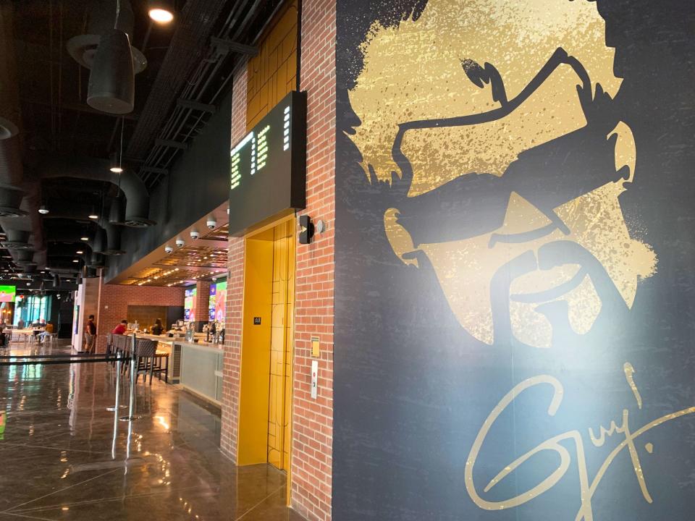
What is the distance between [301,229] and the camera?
374 cm

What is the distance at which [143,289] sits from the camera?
21516mm

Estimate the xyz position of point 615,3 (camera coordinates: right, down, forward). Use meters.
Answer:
(1.40, -1.34, 2.51)

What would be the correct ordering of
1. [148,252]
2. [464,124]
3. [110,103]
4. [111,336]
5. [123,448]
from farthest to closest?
1. [111,336]
2. [148,252]
3. [123,448]
4. [110,103]
5. [464,124]

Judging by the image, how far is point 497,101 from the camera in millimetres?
2811

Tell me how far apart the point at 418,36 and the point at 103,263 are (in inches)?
568

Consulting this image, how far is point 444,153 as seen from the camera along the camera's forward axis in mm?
2984

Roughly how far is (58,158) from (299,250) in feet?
21.1

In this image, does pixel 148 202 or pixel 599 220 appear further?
pixel 148 202

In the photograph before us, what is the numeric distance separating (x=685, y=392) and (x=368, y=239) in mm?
1907

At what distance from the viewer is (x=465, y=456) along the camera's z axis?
2730mm

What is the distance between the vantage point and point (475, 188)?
2852 mm

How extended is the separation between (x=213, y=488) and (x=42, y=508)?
125cm

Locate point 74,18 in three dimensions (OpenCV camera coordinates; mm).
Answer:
(-3051, -2710, 5367)

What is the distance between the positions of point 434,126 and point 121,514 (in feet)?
11.6

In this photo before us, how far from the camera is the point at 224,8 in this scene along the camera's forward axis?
16.2 ft

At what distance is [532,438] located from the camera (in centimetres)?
254

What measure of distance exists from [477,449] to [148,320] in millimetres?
22633

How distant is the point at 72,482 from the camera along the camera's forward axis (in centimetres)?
415

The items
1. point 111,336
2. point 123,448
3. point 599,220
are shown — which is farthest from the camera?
point 111,336

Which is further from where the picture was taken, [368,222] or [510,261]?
[368,222]

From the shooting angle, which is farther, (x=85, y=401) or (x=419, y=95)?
(x=85, y=401)

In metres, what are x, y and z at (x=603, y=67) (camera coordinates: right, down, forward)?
(1.33, -1.00, 2.50)
